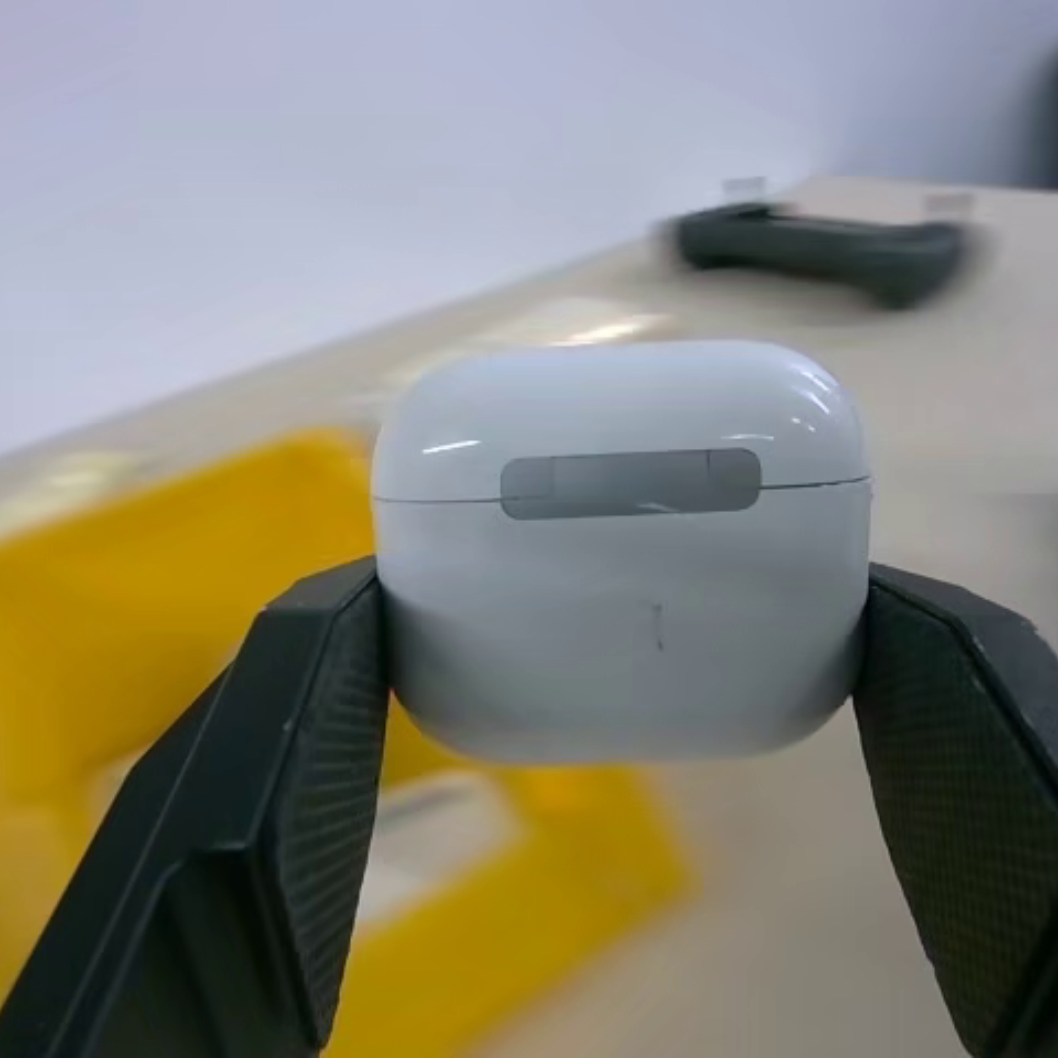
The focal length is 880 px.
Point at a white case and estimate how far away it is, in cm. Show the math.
Location: (622, 571)
Edges: (377, 561), (866, 544)
Size in pixels = sqrt((866 - 377)^2 + (561 - 544)^2) = 489 px
Actual size: about 5.0 cm
Distance = focal length * actual size / size in pixels = 880 * 5.0 / 489 = 9.0 cm
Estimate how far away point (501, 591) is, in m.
0.087
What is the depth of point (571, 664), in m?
0.089
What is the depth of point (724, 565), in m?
0.085
